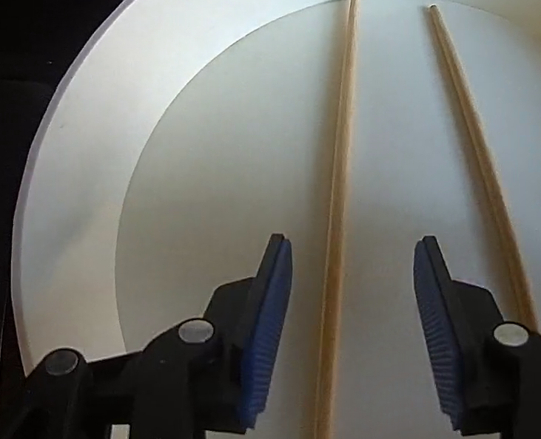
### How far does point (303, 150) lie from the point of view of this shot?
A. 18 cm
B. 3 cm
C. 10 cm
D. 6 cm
A

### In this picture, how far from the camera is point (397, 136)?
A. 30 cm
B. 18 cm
B

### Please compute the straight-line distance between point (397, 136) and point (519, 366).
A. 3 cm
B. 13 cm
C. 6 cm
B

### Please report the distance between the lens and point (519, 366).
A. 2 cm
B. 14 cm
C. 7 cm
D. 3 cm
C

